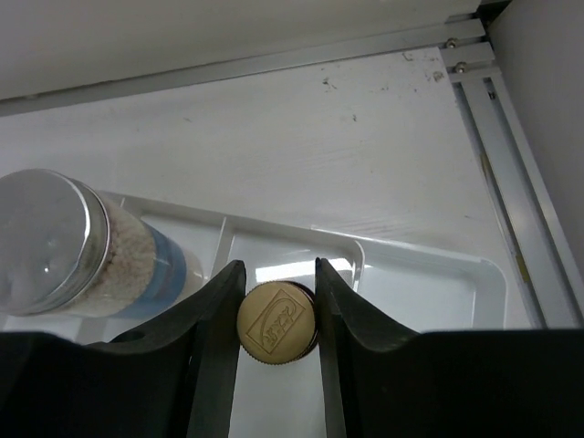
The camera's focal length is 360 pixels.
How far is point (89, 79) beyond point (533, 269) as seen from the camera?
6.0 centimeters.

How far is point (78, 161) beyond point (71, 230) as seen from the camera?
17.9 centimeters.

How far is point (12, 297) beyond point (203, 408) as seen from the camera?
5.5 centimeters.

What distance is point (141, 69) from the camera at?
34.9 centimeters.

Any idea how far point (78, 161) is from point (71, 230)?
21.5 centimeters.

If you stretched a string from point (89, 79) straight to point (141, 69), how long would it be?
5.2 centimeters.

